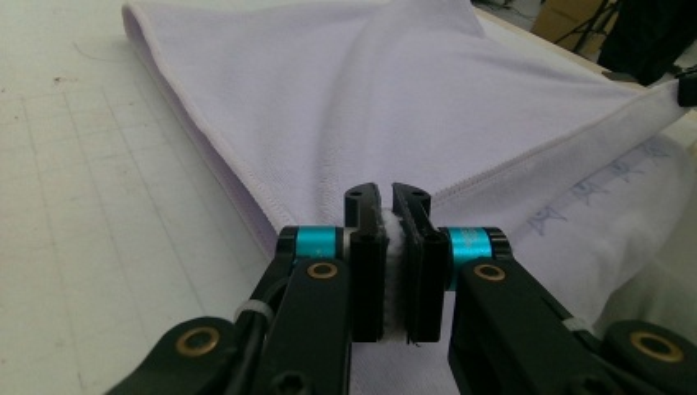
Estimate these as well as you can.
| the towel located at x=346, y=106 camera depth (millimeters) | 237 |
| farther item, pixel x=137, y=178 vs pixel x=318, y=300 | pixel x=137, y=178 |
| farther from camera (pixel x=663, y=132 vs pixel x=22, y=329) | pixel x=663, y=132 |
